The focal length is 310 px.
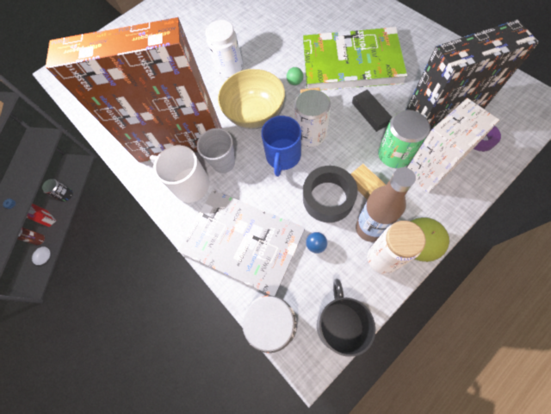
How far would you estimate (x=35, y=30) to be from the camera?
201.6cm

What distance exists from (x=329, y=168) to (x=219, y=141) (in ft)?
0.820

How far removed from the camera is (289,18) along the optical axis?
88.0 cm

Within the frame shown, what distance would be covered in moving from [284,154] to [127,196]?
3.760 ft

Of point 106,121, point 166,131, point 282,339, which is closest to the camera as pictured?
point 282,339

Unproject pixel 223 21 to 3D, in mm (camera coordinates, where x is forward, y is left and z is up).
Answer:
(734, 122, 432)

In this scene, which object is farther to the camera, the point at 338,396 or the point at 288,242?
the point at 338,396

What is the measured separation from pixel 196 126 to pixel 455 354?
854mm

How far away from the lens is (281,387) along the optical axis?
117.5 centimetres

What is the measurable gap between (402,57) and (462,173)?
12.65 inches

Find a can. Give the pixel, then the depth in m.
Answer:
(312, 116), 0.623 m

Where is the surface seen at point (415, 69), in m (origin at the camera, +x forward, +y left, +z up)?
(0.781, -0.349, 0.342)

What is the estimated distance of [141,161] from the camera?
2.437 feet

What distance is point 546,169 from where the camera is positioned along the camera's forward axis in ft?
4.607

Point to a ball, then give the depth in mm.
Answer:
(316, 242), 598 mm

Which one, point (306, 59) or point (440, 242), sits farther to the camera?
point (306, 59)

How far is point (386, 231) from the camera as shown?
0.501 meters

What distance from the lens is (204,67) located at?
2.751ft

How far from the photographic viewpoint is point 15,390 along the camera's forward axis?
1.245 m

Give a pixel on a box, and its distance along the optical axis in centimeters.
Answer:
[450,143], 52.1 centimeters
